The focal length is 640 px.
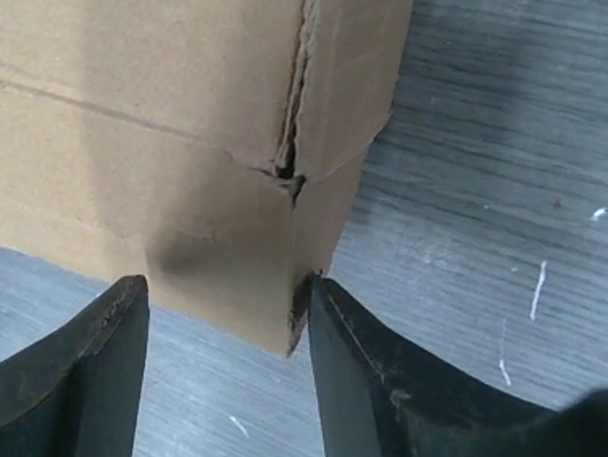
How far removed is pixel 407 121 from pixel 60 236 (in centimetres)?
9.6

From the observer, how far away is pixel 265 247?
0.446ft

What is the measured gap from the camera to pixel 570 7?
5.67 inches

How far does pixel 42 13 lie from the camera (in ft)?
0.411

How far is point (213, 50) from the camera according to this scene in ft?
0.381

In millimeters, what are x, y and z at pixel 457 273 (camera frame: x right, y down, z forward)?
(41, 12, 176)

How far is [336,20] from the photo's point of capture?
0.370ft

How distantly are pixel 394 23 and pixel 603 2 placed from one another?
0.145ft

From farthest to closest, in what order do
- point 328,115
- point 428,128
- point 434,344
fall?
point 434,344, point 428,128, point 328,115

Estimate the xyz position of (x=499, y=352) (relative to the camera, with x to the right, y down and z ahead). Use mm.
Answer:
(53, 34, 180)

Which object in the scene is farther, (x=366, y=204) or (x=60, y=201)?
(x=366, y=204)

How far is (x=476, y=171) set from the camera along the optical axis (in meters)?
0.165

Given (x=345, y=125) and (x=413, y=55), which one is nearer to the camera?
(x=345, y=125)

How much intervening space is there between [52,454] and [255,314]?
0.262ft

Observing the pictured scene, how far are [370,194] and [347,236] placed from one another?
1.5 centimetres

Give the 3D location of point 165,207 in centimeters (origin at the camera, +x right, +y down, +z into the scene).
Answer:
(-3.1, -0.5, 14.0)

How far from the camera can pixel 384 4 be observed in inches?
5.18

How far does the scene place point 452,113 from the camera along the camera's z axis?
0.530 feet

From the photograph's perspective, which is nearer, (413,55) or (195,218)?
(195,218)

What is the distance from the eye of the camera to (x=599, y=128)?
0.151 m

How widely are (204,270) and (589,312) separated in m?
0.097

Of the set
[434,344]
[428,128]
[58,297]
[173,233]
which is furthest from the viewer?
[58,297]

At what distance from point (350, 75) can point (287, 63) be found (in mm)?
18
